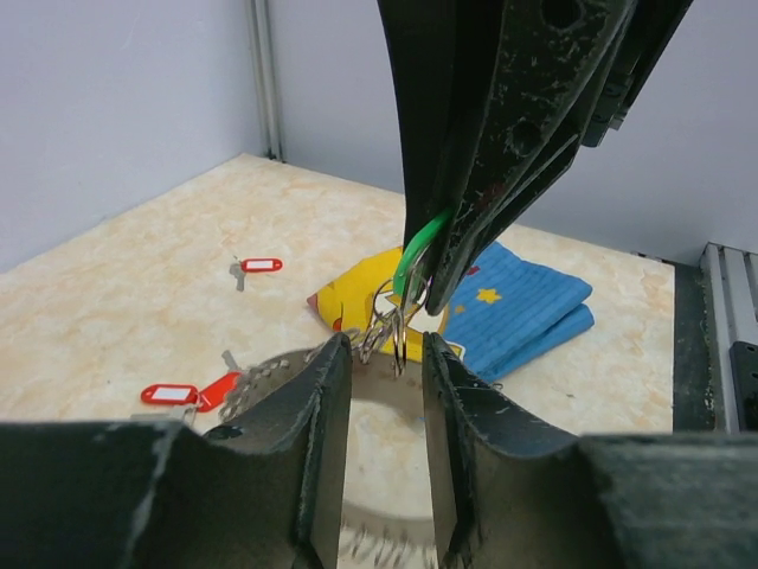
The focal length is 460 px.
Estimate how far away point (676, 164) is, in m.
0.595
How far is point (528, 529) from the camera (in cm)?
4.1
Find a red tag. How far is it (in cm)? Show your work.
Location: (161, 394)
Edges: (141, 394), (198, 394)
Span in the image = 198 - 141 = 57 px
True span: about 5.0 cm
Depth = focal length * true span / span in the image = 460 * 5.0 / 57 = 40.4 cm
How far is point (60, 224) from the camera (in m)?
0.579
